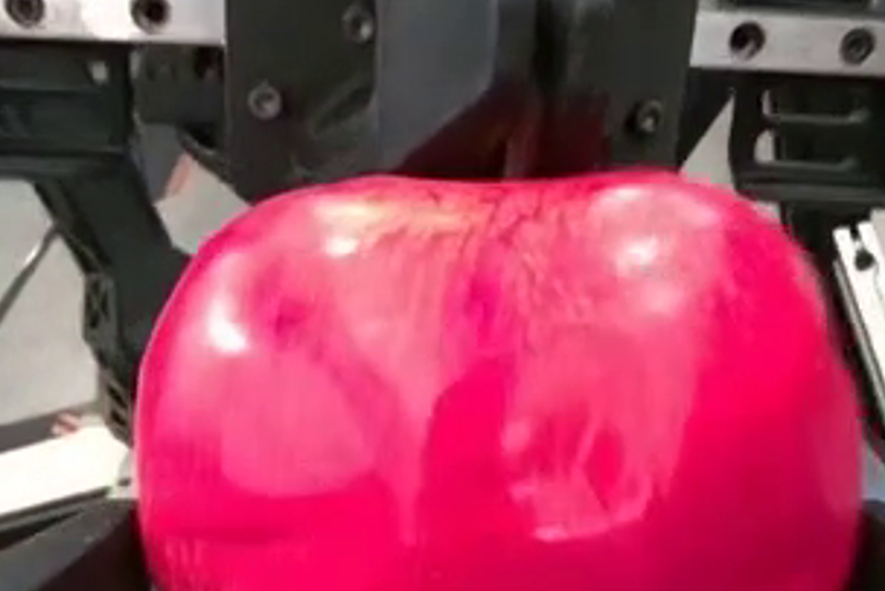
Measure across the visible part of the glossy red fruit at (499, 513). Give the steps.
Actual size ≈ 6.9 cm
Opposite edges: (143, 521), (856, 506)
Size in the image = sqrt((856 - 143)^2 + (521 - 506)^2) = 713 px
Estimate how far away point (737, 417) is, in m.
0.08
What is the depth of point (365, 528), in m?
0.08
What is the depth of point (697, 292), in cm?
7.9
